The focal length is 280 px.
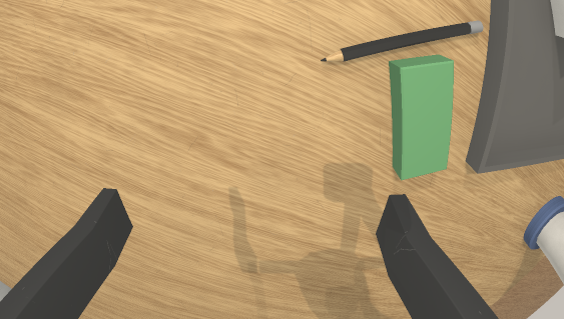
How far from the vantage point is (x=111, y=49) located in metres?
0.163

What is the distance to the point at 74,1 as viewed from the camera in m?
0.141

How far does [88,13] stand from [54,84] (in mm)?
70

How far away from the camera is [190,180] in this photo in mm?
223

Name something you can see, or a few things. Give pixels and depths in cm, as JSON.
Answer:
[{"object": "tray", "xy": [538, 55], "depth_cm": 16.5}, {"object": "pencil", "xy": [404, 41], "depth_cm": 16.1}, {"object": "block", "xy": [421, 114], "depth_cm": 17.4}]

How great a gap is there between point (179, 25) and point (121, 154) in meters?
0.118

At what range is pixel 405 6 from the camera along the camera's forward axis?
156 mm

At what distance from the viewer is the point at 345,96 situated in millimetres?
190

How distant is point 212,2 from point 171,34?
35 millimetres

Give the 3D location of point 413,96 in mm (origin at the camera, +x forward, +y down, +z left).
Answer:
(167, -40, -86)

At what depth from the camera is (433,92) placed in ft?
0.544

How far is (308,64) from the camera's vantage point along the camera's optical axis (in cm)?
17.7

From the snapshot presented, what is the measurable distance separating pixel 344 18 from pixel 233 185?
0.152 meters

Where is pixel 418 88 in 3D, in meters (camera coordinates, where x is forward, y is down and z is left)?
(0.164, -0.045, -0.089)

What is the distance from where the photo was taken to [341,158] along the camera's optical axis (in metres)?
0.216
